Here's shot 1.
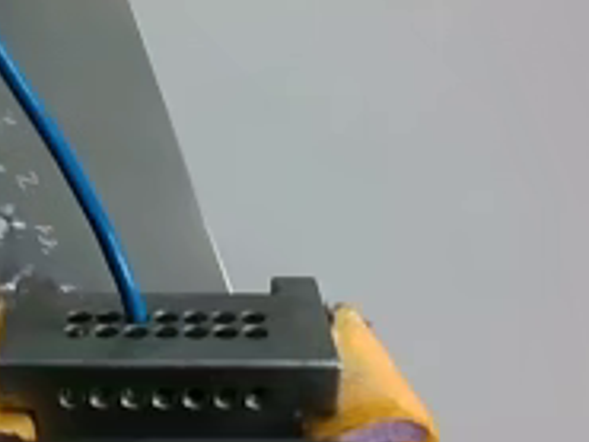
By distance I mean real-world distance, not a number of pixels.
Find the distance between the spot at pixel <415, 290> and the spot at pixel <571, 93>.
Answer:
The estimated distance from the spot at pixel <571, 93> to the spot at pixel <415, 290> is 9 cm.
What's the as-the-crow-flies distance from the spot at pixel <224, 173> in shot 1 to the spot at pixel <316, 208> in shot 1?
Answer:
The segment joining the spot at pixel <224, 173> in shot 1 and the spot at pixel <316, 208> in shot 1 has a length of 4 cm.
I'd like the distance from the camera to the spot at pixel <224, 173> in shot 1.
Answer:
The distance between the lens and the spot at pixel <224, 173> in shot 1 is 32 cm.
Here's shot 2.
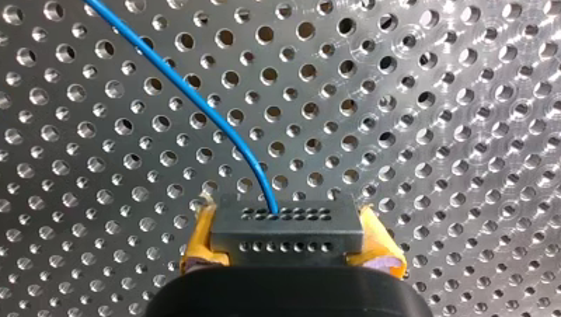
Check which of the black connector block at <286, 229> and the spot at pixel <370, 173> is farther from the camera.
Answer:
Comparing how far the black connector block at <286, 229> and the spot at pixel <370, 173> are from the camera, the farther is the spot at pixel <370, 173>.
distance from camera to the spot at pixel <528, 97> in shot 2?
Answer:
The camera is separated from the spot at pixel <528, 97> in shot 2 by 22 cm.
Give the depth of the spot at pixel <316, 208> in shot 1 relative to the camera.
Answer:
The z-distance from the camera to the spot at pixel <316, 208> in shot 1 is 34 cm.
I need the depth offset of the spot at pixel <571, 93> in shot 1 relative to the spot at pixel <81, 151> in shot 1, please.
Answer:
The range offset of the spot at pixel <571, 93> in shot 1 beyond the spot at pixel <81, 151> in shot 1 is 7 cm.
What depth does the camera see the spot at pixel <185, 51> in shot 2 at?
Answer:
In camera coordinates, the spot at pixel <185, 51> in shot 2 has a depth of 21 cm.
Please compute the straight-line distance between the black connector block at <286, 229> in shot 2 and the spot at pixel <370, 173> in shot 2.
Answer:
As the crow flies, the black connector block at <286, 229> in shot 2 to the spot at pixel <370, 173> in shot 2 is 13 cm.
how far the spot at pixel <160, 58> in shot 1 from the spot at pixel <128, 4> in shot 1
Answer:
From the spot at pixel <160, 58> in shot 1 to the spot at pixel <128, 4> in shot 1 it is 2 cm.
